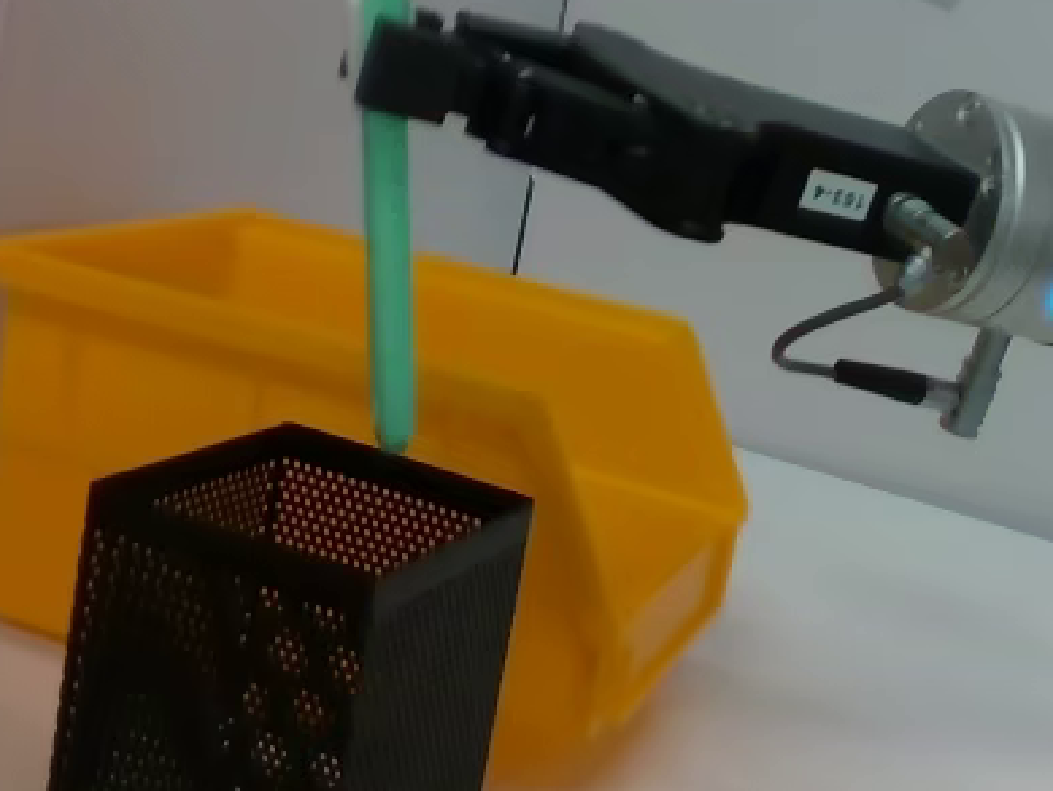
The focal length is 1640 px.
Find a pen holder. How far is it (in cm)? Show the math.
Pixel: (295, 597)
Opposite edges: (72, 632), (497, 690)
Size in the image = √((497 − 72)² + (690 − 632)²) = 429 px
Physical size ≈ 9.5 cm
Depth = focal length × physical size / size in the image = 1640 × 9.5 / 429 = 36.3 cm
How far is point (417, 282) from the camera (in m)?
0.59
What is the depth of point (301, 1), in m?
0.69
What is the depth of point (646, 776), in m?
0.50
